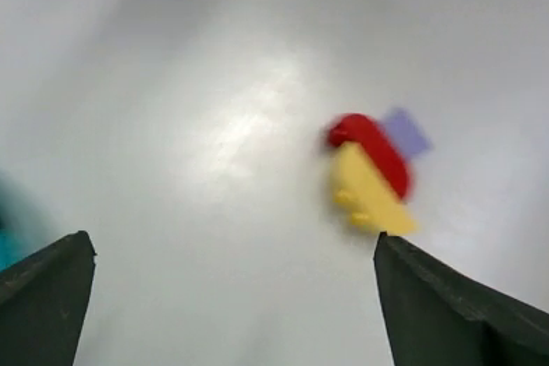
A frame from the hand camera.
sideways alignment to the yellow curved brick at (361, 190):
6.7 cm right
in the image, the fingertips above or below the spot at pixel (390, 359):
above
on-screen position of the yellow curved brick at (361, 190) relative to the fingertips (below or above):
above
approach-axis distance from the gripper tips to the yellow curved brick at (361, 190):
11.5 cm
